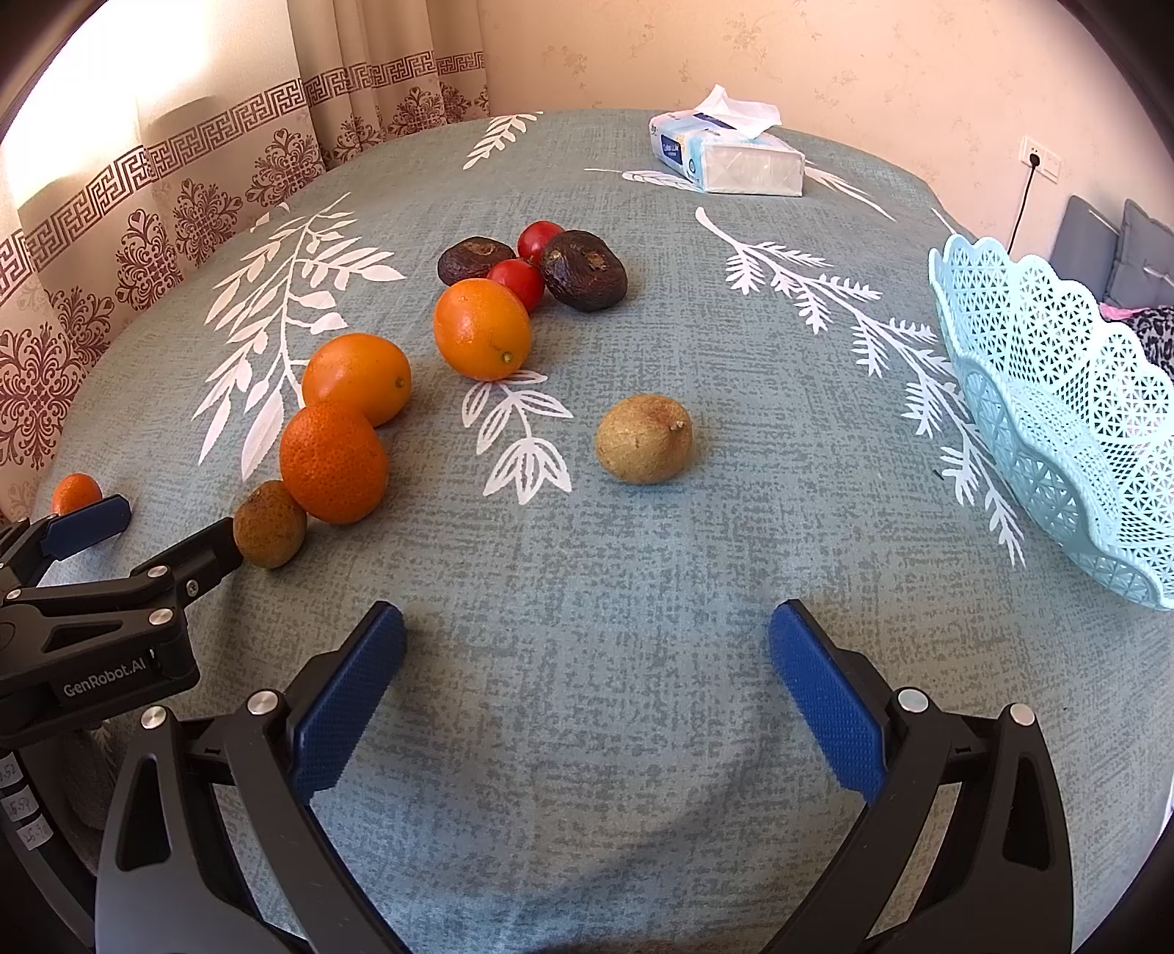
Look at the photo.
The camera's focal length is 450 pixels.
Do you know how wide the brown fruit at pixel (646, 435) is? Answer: ~28 mm.
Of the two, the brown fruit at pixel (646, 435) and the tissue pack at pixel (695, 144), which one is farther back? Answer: The tissue pack.
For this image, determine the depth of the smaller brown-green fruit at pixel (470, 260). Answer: ~195 mm.
